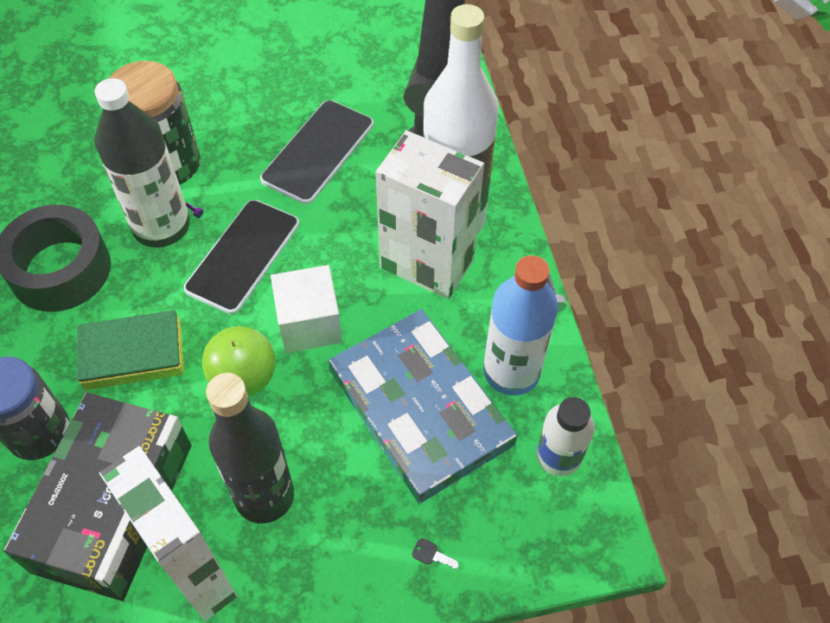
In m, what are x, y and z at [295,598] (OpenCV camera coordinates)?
(-0.112, 0.269, 0.877)

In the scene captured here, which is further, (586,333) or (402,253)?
(586,333)

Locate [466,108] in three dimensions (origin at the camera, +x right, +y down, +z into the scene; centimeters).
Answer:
(5.0, -19.9, 91.7)

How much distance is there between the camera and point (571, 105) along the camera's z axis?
2412mm

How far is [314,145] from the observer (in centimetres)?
115.6

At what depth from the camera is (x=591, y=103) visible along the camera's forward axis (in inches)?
95.17

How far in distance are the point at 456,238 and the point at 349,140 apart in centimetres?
27.1

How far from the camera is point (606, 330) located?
2.06 metres

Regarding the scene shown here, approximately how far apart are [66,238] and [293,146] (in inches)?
11.39

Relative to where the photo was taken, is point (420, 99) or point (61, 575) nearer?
point (61, 575)

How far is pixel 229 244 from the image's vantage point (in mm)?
1077

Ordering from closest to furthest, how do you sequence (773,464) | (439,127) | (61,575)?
(61,575), (439,127), (773,464)

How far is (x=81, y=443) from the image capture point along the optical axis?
880 millimetres

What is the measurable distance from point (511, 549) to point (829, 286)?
4.981 feet

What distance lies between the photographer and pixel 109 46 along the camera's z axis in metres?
1.25

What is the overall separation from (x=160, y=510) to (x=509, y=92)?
6.275ft

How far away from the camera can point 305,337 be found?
3.258ft

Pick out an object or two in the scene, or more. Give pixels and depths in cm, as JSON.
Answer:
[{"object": "box", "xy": [169, 532], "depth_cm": 71.4}]
